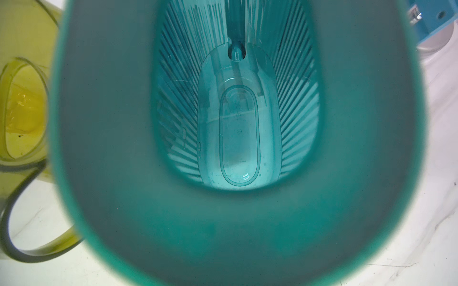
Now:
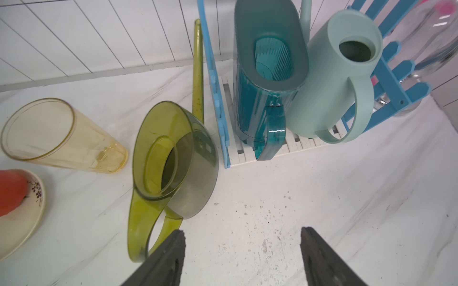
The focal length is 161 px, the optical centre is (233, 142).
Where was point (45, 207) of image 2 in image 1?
out of view
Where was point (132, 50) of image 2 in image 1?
out of view
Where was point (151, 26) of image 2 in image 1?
out of view
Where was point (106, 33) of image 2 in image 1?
out of view
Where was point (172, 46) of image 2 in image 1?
out of view
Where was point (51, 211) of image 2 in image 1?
out of view
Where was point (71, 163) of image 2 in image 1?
out of view
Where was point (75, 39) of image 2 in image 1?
out of view
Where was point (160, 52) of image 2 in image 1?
out of view
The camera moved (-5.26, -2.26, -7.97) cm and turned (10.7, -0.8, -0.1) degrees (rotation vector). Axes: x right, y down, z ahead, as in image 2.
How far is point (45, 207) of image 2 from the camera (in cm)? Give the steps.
Same point in image 1: out of view, so can't triangulate
Depth by eye ≈ 29.2 cm
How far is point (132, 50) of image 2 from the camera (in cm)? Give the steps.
Same point in image 1: out of view, so can't triangulate
Depth by eye ≈ 38.8 cm
